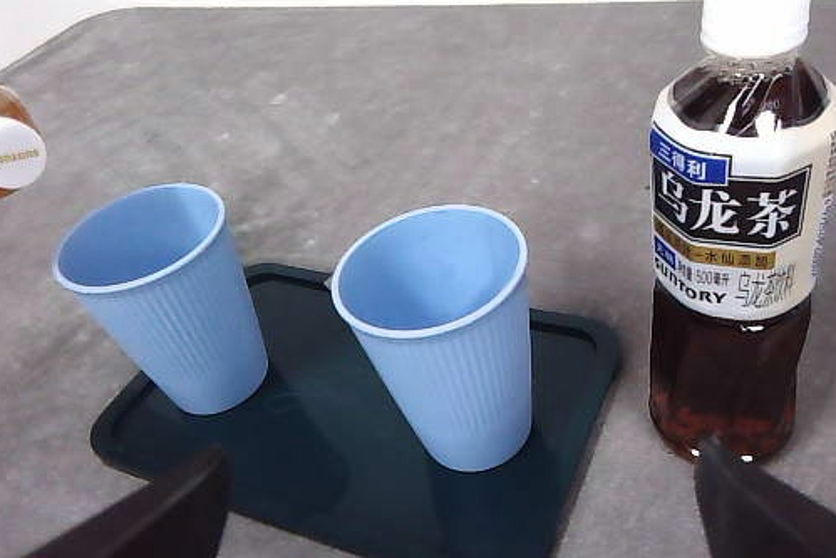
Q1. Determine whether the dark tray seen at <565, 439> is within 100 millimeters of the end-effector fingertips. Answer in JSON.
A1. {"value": false}

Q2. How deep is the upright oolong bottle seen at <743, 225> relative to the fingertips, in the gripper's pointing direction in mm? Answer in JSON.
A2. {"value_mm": 127}

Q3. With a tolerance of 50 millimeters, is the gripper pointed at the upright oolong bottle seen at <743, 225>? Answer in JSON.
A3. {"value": false}

